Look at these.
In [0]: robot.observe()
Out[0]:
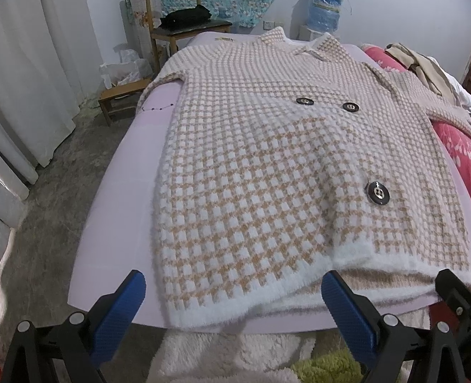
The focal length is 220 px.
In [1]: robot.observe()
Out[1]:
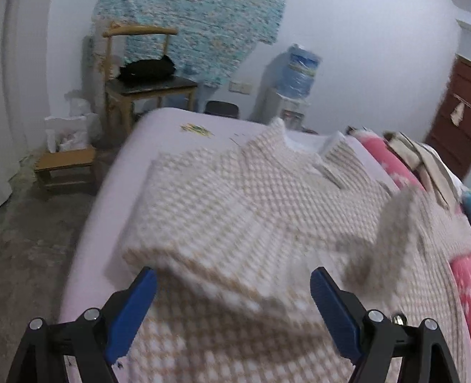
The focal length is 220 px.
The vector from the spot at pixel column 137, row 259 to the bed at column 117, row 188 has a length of 14.3 centimeters.
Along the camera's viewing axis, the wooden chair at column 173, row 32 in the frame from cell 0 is 90.9 centimeters out.
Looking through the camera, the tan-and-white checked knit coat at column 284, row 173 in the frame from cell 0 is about 20.3 centimeters away.
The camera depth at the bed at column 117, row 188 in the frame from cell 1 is 25.0 centimeters.
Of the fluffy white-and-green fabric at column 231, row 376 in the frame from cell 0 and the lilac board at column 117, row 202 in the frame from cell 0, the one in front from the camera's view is the fluffy white-and-green fabric.
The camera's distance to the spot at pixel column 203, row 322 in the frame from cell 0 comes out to 14.1 centimeters.
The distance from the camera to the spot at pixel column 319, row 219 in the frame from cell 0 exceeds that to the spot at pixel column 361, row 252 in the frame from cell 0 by 3.2 centimeters.
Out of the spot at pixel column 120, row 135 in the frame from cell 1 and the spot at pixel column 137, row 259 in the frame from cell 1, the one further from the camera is the spot at pixel column 120, row 135 in the frame from cell 1.
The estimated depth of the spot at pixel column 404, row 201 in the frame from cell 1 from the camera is 18.6 centimeters.
